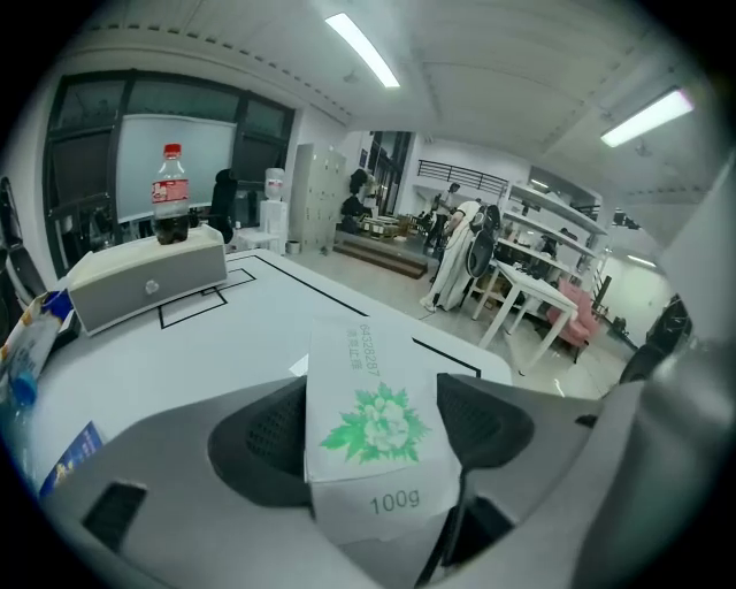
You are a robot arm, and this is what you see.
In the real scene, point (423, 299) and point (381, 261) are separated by 129 cm, point to point.
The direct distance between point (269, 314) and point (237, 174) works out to 321 cm.
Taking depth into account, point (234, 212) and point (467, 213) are 327 cm apart.
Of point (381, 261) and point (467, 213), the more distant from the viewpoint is point (381, 261).
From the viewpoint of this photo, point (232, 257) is 34 cm away.
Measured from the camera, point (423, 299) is 205 cm away.
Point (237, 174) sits 195 cm from the camera.
